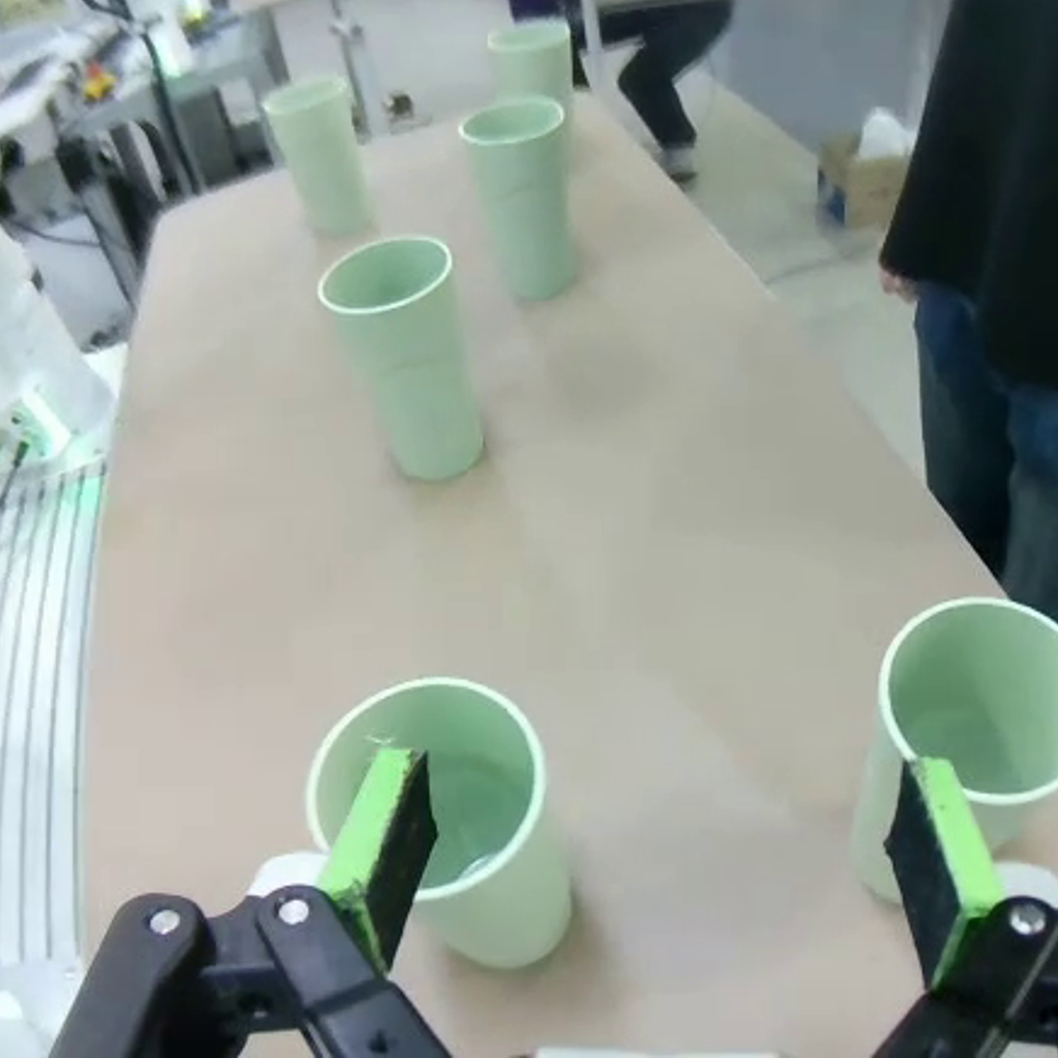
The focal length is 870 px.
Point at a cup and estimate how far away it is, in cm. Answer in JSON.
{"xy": [423, 348], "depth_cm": 53.8}
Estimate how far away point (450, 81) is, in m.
3.400
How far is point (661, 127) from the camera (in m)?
2.674
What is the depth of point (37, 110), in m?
1.846
